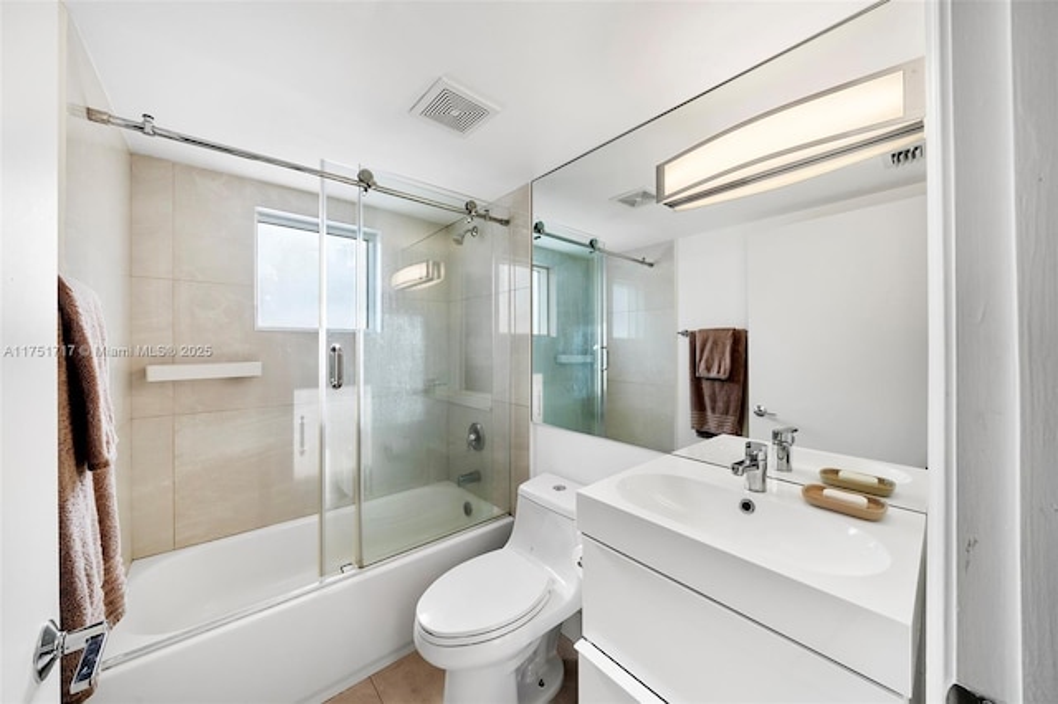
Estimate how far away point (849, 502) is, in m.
0.912
